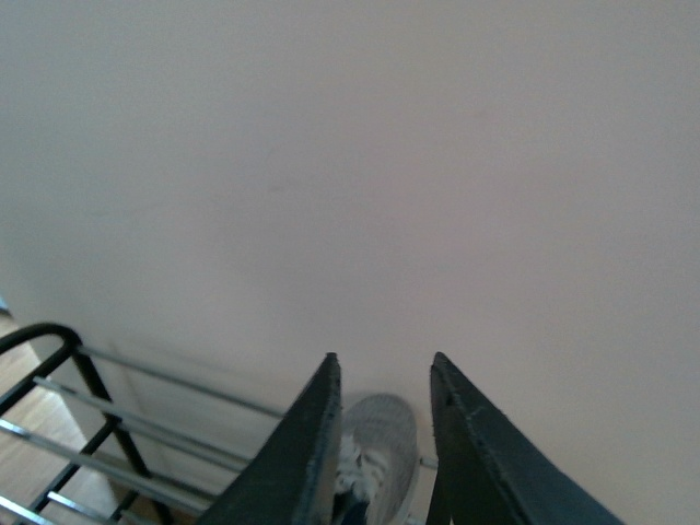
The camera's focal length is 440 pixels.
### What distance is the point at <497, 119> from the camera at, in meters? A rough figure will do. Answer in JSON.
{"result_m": 0.29}

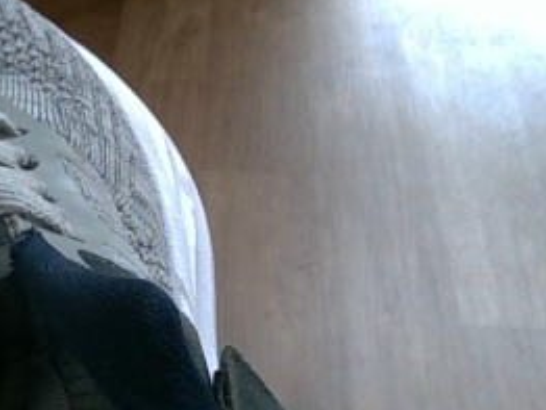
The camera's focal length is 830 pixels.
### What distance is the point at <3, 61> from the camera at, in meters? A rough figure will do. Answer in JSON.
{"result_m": 0.18}

